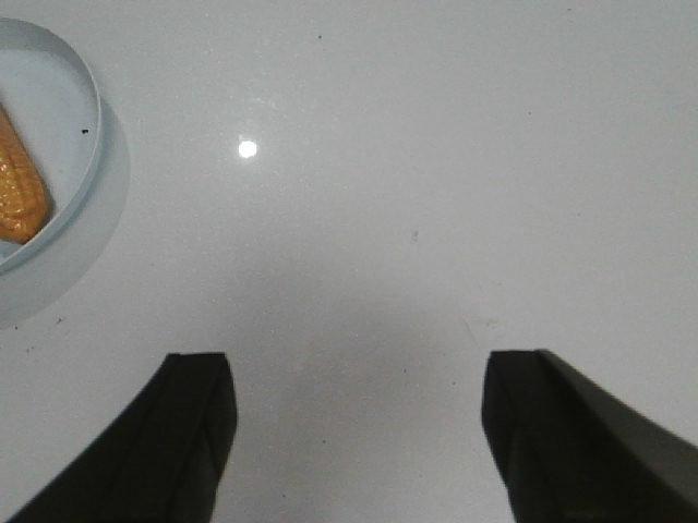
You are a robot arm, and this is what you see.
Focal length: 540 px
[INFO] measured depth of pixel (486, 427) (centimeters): 11
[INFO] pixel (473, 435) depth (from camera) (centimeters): 27
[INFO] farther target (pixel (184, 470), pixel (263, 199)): pixel (263, 199)
